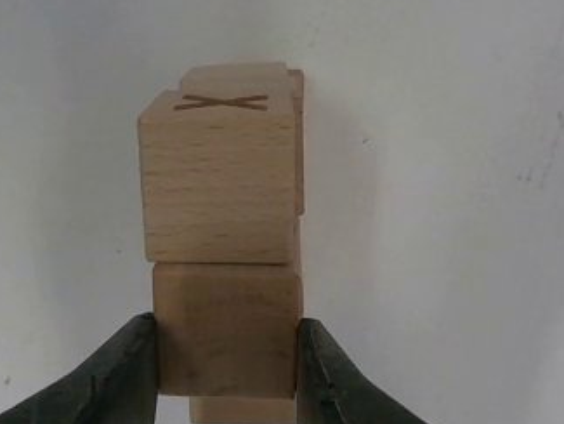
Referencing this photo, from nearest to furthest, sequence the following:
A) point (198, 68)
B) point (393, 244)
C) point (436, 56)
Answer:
point (198, 68), point (436, 56), point (393, 244)

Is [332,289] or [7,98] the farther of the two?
[332,289]

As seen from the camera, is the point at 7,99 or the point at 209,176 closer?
the point at 209,176

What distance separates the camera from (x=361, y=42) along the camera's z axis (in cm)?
22.5

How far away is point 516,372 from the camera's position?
0.874ft

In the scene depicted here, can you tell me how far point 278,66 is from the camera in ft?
0.679

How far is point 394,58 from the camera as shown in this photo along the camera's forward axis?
0.744ft

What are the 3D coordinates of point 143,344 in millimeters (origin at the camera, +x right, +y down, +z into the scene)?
(-26, 25, 126)

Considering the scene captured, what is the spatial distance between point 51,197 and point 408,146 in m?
0.127

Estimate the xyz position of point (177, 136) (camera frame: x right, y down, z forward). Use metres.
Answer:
(-0.020, -0.014, 0.130)

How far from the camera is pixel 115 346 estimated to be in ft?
0.394

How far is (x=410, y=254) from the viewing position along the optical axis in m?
0.249

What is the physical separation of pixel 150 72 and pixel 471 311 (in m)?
0.145

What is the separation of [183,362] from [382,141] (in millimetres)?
120

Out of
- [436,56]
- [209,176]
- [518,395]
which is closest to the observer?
[209,176]

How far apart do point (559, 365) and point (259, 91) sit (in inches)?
7.12

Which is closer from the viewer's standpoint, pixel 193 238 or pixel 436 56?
pixel 193 238

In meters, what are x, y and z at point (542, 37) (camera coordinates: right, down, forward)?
(0.083, -0.056, 0.225)

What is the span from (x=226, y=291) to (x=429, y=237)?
12.5cm

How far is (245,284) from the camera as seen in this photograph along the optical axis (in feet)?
0.459

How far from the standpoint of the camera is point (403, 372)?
0.872 ft

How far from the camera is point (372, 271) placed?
25.2 cm

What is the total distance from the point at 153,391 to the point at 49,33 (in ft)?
0.448
